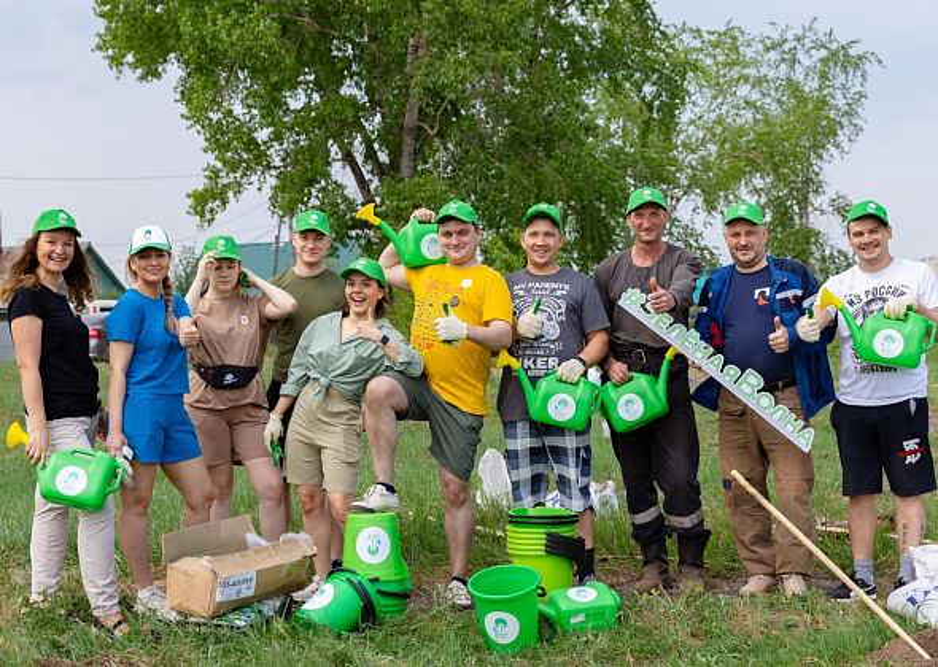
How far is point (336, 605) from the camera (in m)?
5.055
